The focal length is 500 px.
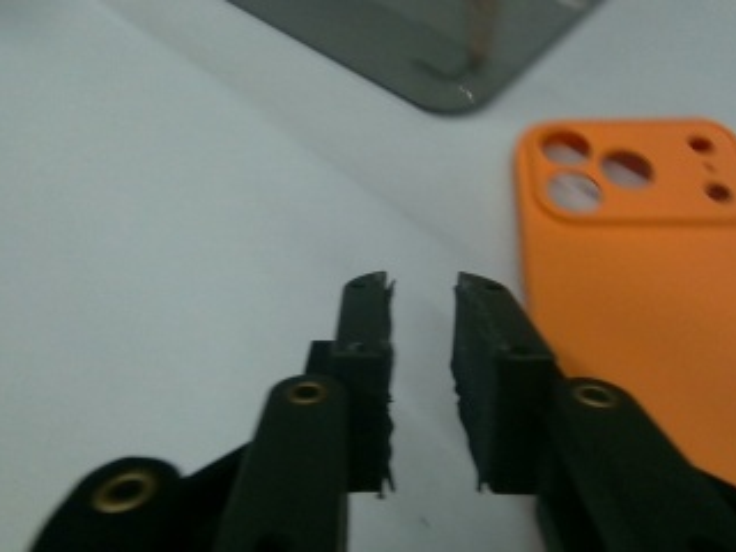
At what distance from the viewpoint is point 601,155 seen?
16.4cm

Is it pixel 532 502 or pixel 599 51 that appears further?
pixel 599 51

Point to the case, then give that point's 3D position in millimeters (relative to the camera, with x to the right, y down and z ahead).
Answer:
(656, 286), at (82, 3, 140)

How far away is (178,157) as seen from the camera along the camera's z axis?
7.78 inches

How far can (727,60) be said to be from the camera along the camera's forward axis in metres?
0.20

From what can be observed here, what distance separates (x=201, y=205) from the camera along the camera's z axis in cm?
18.4

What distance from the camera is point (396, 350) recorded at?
14.9cm

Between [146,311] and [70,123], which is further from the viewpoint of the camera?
[70,123]

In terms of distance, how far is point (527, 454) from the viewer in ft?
0.25

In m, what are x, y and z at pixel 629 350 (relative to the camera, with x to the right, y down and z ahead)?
(0.070, 0.020, 0.132)

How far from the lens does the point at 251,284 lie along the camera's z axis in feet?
0.55

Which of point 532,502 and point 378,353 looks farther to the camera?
point 532,502

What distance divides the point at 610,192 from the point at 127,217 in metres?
0.17

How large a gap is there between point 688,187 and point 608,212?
2.8cm

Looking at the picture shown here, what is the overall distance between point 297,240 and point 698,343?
0.404 feet

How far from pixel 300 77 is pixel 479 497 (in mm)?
176

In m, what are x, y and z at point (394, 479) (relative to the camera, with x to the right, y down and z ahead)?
(0.007, 0.054, 0.132)

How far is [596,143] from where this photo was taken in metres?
0.17
